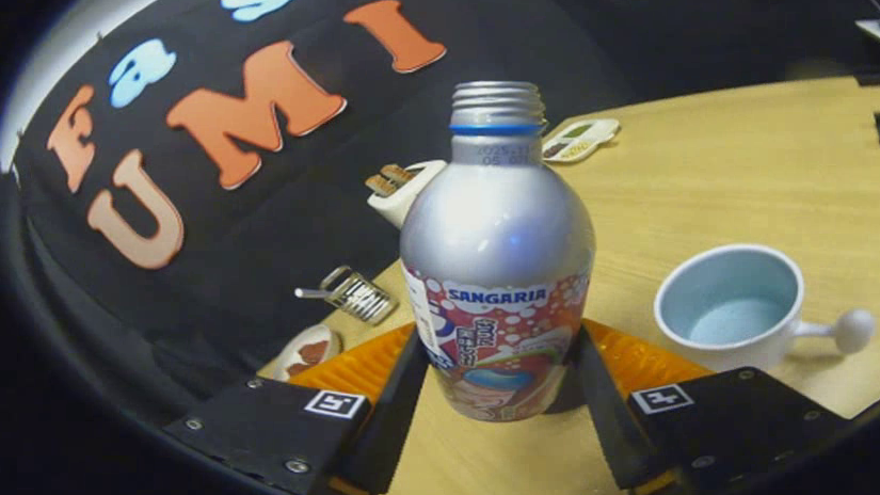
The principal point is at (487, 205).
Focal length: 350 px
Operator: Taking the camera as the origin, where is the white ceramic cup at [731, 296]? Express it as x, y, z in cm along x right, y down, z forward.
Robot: (14.1, 6.0, 15.8)
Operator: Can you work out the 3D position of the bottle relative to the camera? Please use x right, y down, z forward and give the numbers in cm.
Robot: (0.4, 1.1, 9.3)
